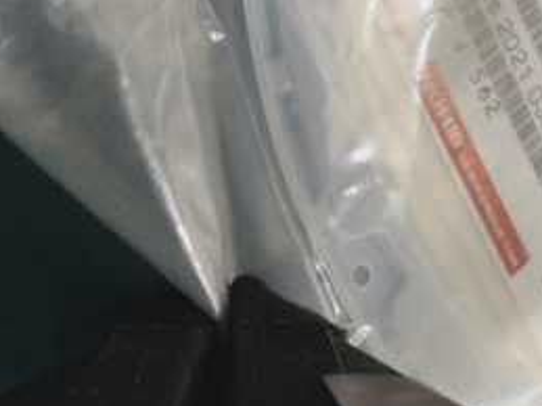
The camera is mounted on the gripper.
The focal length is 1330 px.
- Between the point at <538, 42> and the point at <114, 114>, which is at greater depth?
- the point at <538, 42>
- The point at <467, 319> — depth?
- 181 millimetres
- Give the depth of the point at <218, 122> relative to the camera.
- 165 millimetres
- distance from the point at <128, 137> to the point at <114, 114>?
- 3 millimetres
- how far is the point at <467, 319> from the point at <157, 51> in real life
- 56 millimetres
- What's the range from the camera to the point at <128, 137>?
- 161 millimetres
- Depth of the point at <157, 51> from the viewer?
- 163 millimetres
